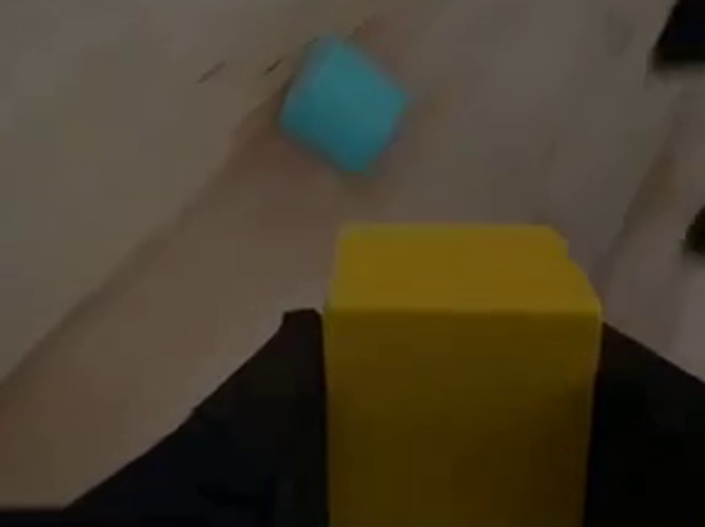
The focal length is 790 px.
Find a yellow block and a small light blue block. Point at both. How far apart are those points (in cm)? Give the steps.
Yellow block: at (462, 311), depth ≈ 8.2 cm
Small light blue block: at (342, 108), depth ≈ 23.0 cm
Difference across the image ≈ 4.6 cm
Depth difference = 23.0 − 8.2 = 14.8 cm
Distance = √(difference across the image² + depth difference²) = √(4.6² + 14.8²) = 15.5 cm
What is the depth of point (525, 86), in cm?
31.4
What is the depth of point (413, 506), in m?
0.088
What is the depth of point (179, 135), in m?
0.211
